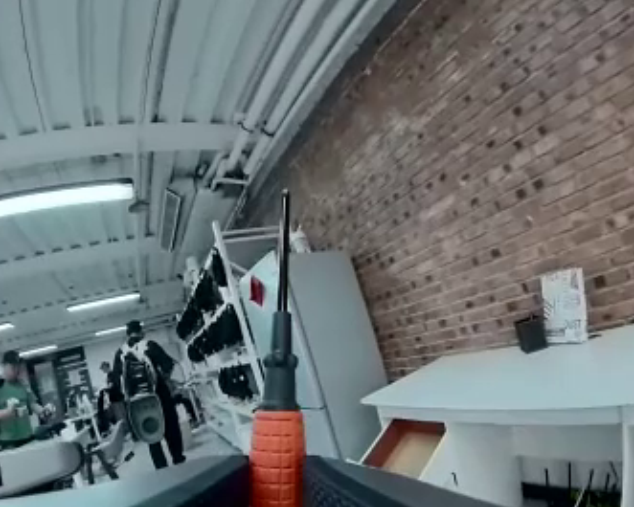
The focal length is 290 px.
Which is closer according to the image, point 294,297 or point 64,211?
point 294,297

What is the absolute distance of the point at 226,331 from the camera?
6.537 feet

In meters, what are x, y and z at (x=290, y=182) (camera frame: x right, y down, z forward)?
(-0.213, -0.586, 2.406)

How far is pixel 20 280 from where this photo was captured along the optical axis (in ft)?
8.952

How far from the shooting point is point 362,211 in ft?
5.900

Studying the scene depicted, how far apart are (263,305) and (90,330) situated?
14.024ft

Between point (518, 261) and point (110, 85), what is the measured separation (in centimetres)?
245.8

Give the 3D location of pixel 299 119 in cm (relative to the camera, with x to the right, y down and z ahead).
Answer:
(-11.4, -101.7, 217.4)

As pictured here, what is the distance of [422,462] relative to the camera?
0.852 m

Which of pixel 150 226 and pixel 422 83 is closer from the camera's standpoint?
pixel 422 83

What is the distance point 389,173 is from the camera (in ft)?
5.299

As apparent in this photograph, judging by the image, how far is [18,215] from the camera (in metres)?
1.987

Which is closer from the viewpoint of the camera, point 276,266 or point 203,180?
point 276,266

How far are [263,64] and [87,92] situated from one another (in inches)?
47.43

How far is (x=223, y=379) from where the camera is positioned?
226.2 cm

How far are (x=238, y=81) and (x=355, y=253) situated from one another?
4.997 feet

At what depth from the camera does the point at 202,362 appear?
3259mm

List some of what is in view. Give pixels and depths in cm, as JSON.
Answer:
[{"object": "drawer", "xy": [407, 446], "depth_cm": 96.0}, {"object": "screwdriver", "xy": [274, 481], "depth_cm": 8.7}]
